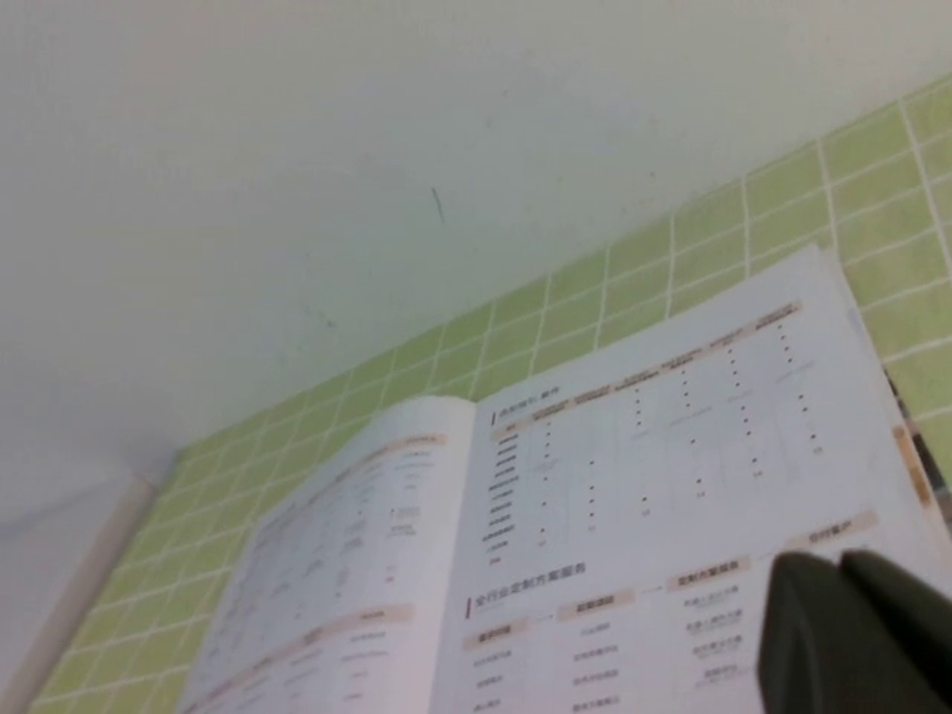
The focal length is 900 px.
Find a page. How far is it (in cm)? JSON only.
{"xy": [643, 479], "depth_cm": 42.5}
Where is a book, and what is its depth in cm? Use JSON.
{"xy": [554, 546], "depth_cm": 42.3}
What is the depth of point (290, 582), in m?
0.518
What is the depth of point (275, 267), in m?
0.689
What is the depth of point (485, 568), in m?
0.439
